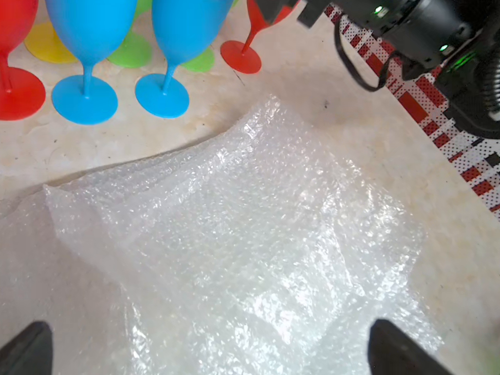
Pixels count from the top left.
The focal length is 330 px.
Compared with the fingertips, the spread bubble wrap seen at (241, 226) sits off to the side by 1.5 inches to the right.
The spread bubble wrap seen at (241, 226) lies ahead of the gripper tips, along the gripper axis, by 8.8 inches.
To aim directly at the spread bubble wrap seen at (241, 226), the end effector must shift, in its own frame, down.
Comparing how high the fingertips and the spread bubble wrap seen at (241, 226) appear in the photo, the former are lower.
